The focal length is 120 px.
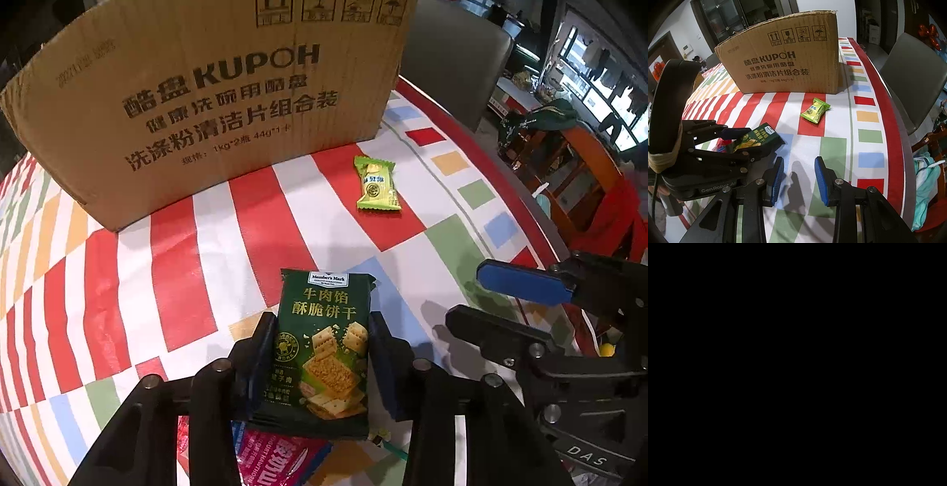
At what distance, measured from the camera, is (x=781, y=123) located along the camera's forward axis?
0.637ft

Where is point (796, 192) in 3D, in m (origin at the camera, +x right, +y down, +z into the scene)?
(-0.003, 0.082, 0.132)

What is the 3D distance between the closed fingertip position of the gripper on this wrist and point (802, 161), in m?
0.025

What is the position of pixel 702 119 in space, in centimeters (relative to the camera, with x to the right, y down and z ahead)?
(-30.4, -3.0, 26.9)

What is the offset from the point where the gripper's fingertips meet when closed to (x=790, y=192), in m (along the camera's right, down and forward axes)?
(-0.013, 0.047, 0.004)

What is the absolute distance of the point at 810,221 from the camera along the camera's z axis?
108mm

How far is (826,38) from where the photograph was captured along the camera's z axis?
112 millimetres

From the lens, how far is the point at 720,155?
0.090 meters

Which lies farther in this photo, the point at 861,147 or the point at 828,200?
the point at 861,147

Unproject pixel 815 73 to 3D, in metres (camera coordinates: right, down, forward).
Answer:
(0.027, -0.090, 0.171)

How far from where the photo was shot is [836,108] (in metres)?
0.188

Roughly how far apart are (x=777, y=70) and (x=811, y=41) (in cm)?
8.2

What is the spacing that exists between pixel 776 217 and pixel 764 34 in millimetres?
254

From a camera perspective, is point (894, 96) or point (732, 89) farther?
point (894, 96)

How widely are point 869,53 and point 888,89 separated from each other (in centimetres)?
198.1

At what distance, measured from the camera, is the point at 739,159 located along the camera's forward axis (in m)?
0.102

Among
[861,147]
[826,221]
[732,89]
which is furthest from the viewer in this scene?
[732,89]

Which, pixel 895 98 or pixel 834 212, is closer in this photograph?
pixel 834 212

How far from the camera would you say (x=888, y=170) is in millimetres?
117

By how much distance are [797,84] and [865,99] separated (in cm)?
13.1

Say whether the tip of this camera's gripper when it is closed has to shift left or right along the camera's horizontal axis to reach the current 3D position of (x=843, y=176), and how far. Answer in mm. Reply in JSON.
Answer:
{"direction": "right", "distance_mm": 55}

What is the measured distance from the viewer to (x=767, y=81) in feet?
0.692

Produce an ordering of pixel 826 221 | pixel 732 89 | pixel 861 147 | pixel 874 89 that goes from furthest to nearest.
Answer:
pixel 732 89 → pixel 874 89 → pixel 861 147 → pixel 826 221

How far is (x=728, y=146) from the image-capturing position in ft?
0.508

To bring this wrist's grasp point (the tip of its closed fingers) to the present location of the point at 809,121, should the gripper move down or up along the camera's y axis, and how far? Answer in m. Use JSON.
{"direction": "up", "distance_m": 0.048}

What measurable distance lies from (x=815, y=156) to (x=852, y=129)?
0.229 ft

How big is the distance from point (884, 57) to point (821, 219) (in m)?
2.797
